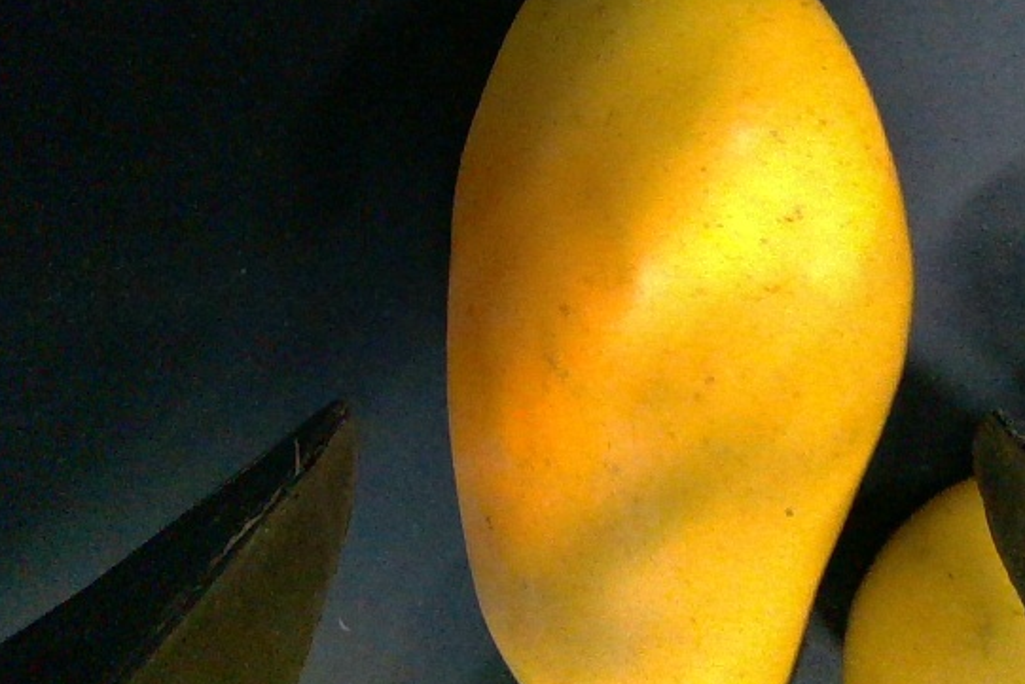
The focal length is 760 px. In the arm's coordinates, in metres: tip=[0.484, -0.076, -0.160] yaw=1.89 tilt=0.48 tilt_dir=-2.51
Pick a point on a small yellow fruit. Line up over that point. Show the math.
Small yellow fruit: pixel (940, 639)
Spot straight below the gripper: (662, 434)
Offset right in the picture ≈ 0.040 m
Offset up in the picture ≈ -0.031 m
Picture right, in the arm's axes = (cos(yaw), sin(yaw)) = (cos(1.89), sin(1.89)) = (-0.314, 0.949)
Picture up, in the arm's axes = (-sin(yaw), cos(yaw)) = (-0.949, -0.314)
Move = offset right * picture right + offset up * picture up = 0.040 * (-0.314, 0.949) + (-0.031) * (-0.949, -0.314) = (0.017, 0.048) m
Goal = tip + move = (0.484, -0.076) + (0.017, 0.048) = (0.501, -0.028) m
Length of the move = sqrt(0.017^2 + 0.048^2) = 0.051 m
Lined up already (within 0.02 m)? 0.051 >= 0.02, so no
